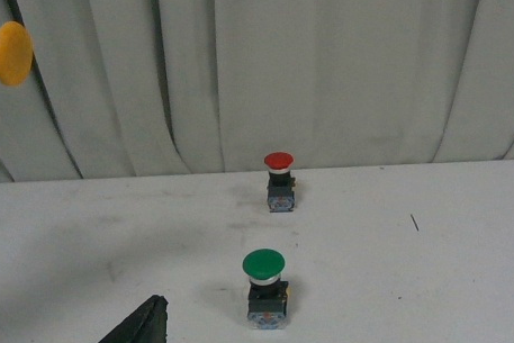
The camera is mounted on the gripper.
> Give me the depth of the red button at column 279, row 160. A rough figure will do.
59 centimeters
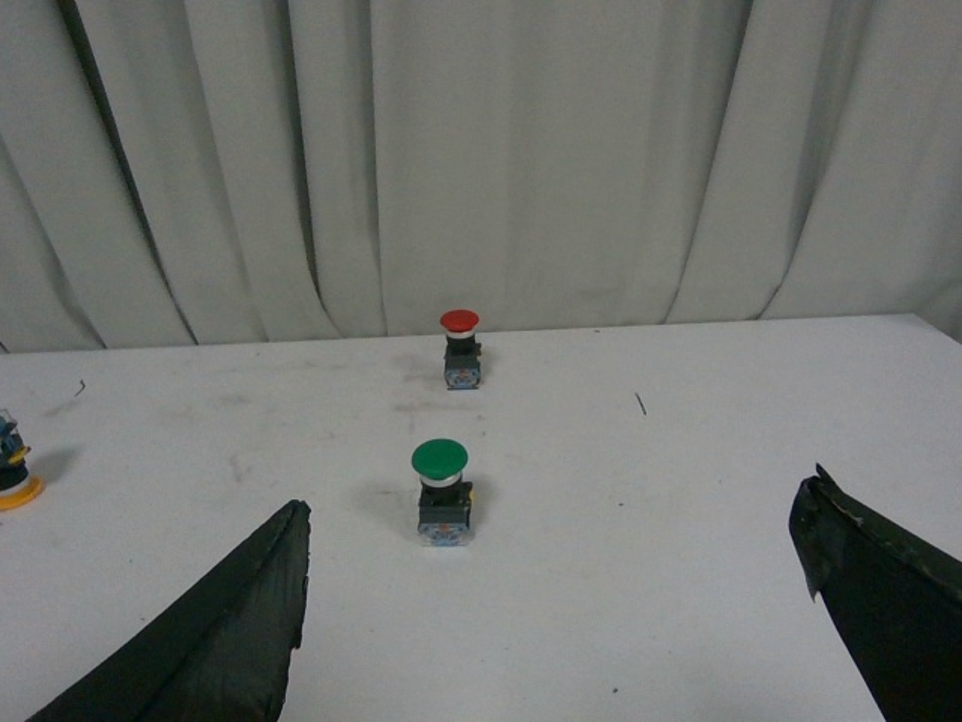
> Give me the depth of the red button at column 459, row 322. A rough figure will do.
58 centimeters
